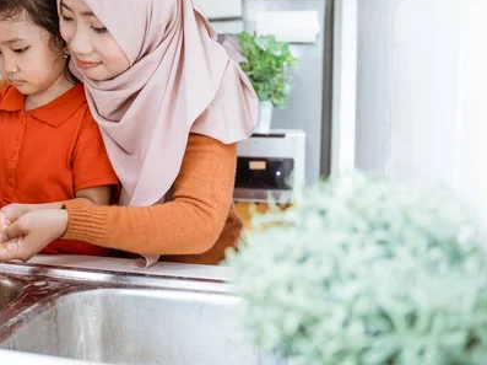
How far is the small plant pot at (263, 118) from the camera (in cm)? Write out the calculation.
Opposite edges: (267, 100), (261, 132)
Physical size ≈ 16.1 cm
Size in the image = √((267 - 261)² + (132 - 100)²) = 33 px
Focal length ≈ 620 px
Depth = focal length · physical size / size in the image = 620 · 16.1 / 33 = 302.5 cm
